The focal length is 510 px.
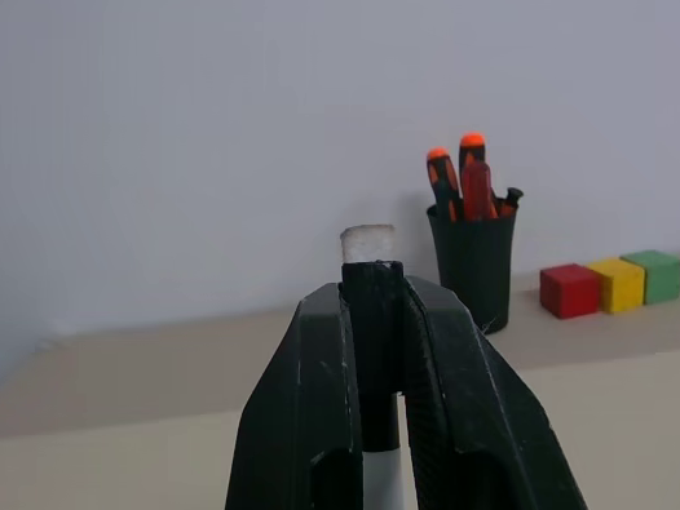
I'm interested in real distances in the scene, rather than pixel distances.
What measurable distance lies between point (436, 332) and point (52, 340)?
64.5cm

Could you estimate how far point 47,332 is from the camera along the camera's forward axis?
1.966ft

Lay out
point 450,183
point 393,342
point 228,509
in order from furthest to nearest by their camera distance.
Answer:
point 450,183, point 393,342, point 228,509

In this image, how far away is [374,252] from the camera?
0.330ft

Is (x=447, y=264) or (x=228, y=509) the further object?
(x=447, y=264)

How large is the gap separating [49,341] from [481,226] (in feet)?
1.685

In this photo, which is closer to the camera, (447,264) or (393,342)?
(393,342)

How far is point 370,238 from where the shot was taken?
10.2 cm

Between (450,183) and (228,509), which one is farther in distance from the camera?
(450,183)

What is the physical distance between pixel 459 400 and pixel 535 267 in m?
0.599

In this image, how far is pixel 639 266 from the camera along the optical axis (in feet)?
1.712

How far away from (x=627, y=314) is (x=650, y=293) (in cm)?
3.7

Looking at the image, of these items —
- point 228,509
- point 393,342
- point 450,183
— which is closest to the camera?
point 228,509

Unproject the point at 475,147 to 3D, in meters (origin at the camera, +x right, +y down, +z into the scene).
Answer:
(0.128, -0.102, 0.490)

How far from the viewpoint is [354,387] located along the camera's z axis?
67 mm

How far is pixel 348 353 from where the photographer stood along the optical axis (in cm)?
7.2

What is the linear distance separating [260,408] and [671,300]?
1.866ft

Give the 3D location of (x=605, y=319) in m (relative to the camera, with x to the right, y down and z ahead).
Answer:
(0.259, 0.063, 0.505)

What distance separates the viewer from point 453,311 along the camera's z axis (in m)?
0.080

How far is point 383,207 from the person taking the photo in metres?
0.589

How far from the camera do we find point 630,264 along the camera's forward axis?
53.0 centimetres

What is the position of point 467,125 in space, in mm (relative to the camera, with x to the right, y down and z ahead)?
(141, -144, 571)

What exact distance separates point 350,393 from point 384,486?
0.135 ft
